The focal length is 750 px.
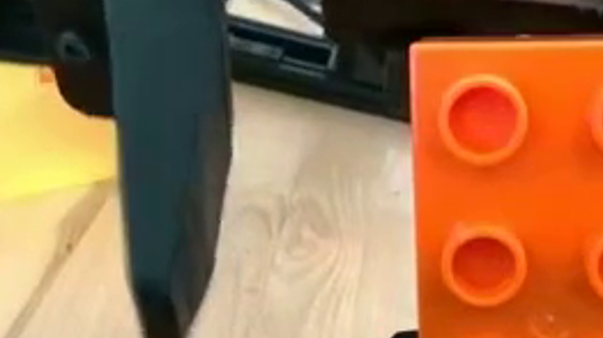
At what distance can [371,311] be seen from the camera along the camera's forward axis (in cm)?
38.0

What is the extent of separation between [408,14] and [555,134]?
0.238 feet

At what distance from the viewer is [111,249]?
39.4 centimetres

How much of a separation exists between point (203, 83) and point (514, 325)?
45 millimetres

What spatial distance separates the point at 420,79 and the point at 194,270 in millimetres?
32

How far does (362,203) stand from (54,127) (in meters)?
0.173

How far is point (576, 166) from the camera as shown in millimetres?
77

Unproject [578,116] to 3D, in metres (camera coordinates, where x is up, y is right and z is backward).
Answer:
(0.006, 0.030, -0.076)

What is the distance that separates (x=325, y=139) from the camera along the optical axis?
0.522m

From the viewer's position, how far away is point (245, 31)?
600mm

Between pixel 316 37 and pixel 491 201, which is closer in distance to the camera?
pixel 491 201

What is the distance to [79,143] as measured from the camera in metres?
0.416

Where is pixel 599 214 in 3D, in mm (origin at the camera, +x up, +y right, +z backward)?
(-5, 33, -78)

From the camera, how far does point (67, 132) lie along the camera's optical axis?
40.7cm

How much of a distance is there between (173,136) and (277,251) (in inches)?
12.92

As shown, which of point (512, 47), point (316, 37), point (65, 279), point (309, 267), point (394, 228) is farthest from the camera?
point (316, 37)

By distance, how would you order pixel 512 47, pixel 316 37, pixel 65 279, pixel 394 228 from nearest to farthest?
1. pixel 512 47
2. pixel 65 279
3. pixel 394 228
4. pixel 316 37

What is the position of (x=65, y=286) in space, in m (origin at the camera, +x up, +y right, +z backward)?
(-0.055, -0.105, -0.367)

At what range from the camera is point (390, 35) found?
0.151 meters

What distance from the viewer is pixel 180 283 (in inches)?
3.11

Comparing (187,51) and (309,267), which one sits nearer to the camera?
(187,51)

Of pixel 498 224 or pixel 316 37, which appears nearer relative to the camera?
pixel 498 224

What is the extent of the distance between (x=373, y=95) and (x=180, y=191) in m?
0.487
